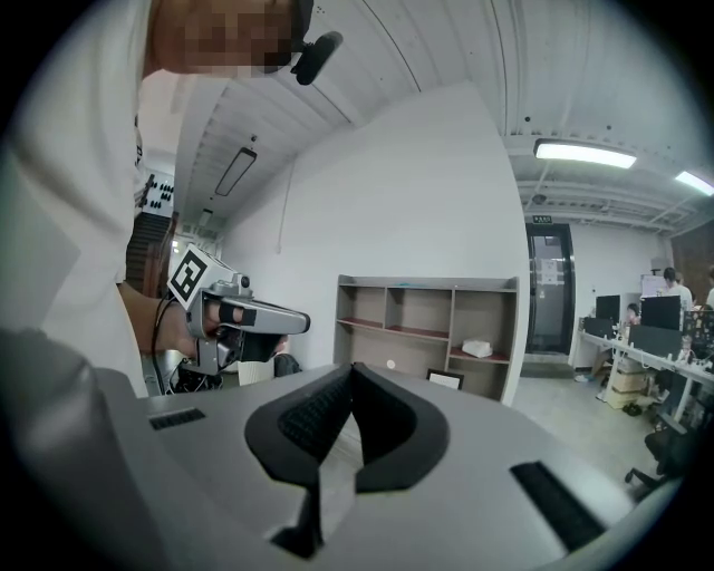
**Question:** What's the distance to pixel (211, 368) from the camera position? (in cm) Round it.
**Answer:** 16 cm

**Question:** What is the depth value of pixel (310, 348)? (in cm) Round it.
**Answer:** 127 cm

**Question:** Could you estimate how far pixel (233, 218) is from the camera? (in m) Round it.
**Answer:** 3.04 m

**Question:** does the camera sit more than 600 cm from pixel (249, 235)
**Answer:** no

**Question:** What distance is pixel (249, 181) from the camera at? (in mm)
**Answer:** 2208 mm

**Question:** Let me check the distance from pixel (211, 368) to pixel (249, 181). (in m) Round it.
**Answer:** 3.15 m

